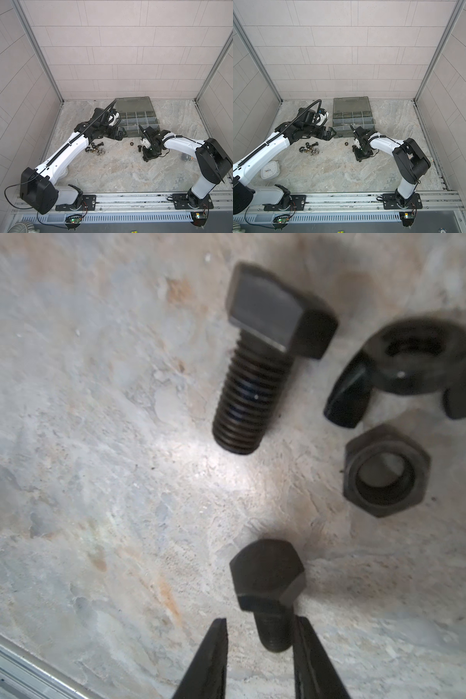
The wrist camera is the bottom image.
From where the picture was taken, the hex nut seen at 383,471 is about 77 millimetres away.
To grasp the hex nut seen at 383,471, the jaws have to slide right.
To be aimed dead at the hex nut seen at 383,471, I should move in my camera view up.
